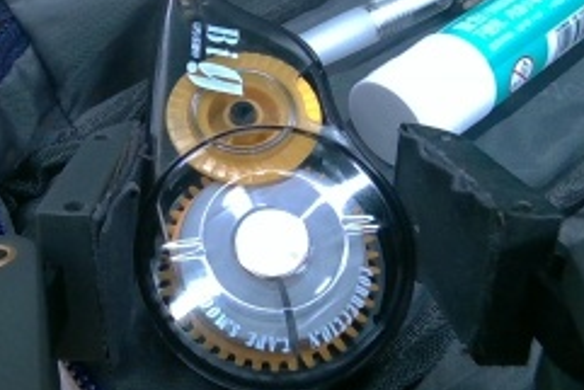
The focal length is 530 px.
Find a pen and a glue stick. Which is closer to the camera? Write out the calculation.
Pen: pixel (369, 23), depth ≈ 15.2 cm
Glue stick: pixel (442, 85), depth ≈ 12.4 cm
Comparison: 12.4 < 15.2
Answer: glue stick
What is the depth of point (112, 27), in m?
0.13
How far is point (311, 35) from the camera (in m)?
0.15
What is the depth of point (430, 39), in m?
0.13
